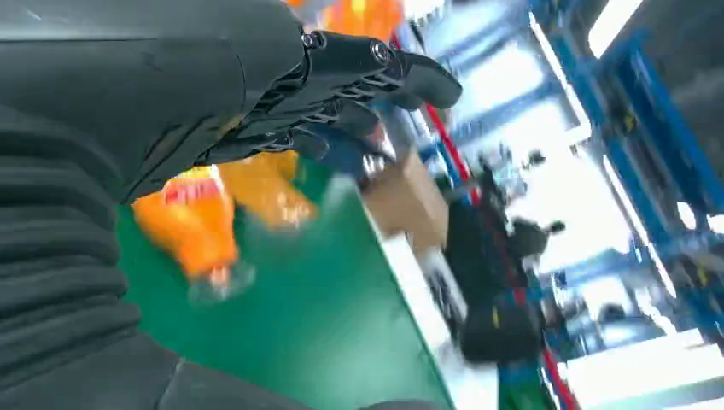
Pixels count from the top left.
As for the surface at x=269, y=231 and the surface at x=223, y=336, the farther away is the surface at x=269, y=231.
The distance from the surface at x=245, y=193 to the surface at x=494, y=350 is 78.2cm.
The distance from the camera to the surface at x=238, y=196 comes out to 45.8cm.
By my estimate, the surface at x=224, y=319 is 36.3cm from the camera.
